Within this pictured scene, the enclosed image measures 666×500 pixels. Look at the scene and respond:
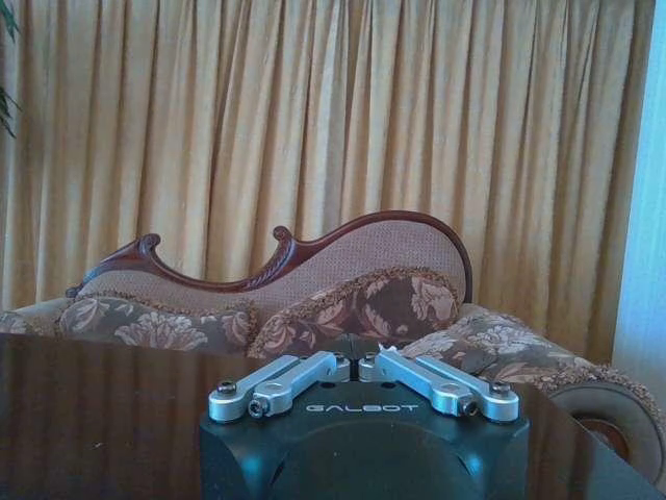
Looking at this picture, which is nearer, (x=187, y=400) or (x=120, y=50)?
(x=187, y=400)

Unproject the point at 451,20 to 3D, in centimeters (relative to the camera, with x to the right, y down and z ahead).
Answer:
(66.2, -125.6, 218.2)

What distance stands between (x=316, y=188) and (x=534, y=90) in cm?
129.9

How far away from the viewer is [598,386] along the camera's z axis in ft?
2.723

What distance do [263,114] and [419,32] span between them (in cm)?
95.3

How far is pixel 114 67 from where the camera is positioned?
2206 millimetres

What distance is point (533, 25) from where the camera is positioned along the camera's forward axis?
7.126ft

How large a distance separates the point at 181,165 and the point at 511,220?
184.9cm

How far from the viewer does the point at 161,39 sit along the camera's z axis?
7.223 ft

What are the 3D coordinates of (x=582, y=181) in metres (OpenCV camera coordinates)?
(1.400, -0.392, 2.231)

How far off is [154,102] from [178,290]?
1.168m

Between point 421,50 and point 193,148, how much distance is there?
135.4 cm

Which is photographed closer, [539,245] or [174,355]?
[174,355]

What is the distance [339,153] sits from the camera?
7.267 ft

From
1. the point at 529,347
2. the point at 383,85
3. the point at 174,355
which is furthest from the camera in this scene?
the point at 383,85

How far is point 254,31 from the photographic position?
86.46 inches

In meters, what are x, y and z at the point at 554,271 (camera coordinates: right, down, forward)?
(1.230, 0.101, 2.208)

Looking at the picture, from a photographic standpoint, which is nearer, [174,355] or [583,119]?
[174,355]

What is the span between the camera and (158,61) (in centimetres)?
221.1

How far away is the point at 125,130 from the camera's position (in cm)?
222.8

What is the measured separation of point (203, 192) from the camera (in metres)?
2.205

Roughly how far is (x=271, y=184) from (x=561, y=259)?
1.658 metres

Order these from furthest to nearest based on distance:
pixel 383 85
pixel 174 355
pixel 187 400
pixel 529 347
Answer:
pixel 383 85 > pixel 529 347 > pixel 174 355 > pixel 187 400
